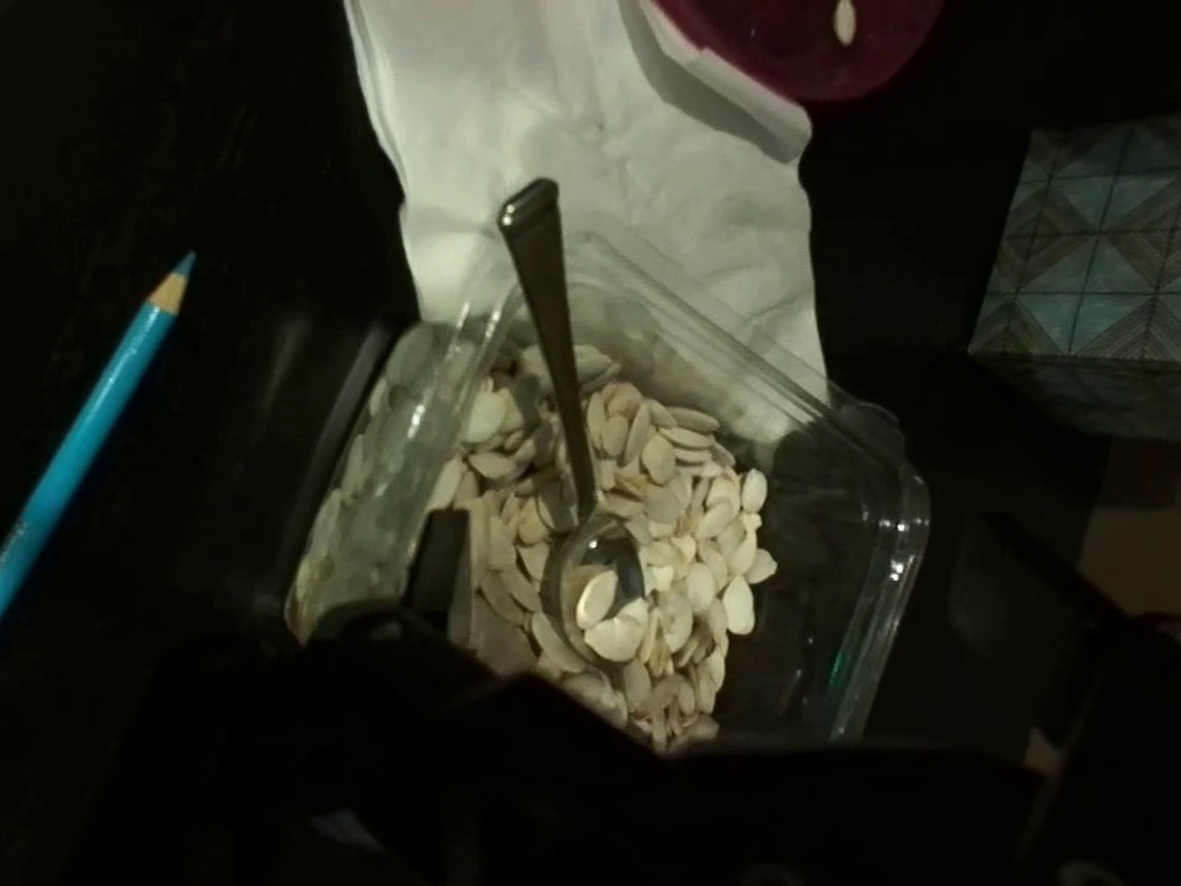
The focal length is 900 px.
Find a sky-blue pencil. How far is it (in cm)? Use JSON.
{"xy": [1, 569], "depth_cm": 18.7}
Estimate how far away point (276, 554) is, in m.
0.230
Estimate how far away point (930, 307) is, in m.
0.397
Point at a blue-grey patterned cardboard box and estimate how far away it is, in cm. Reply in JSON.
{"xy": [1161, 245], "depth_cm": 36.8}
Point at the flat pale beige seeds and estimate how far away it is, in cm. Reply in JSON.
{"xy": [685, 554], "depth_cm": 28.2}
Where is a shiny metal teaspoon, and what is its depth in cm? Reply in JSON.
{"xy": [572, 419], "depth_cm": 20.7}
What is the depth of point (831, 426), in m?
0.275
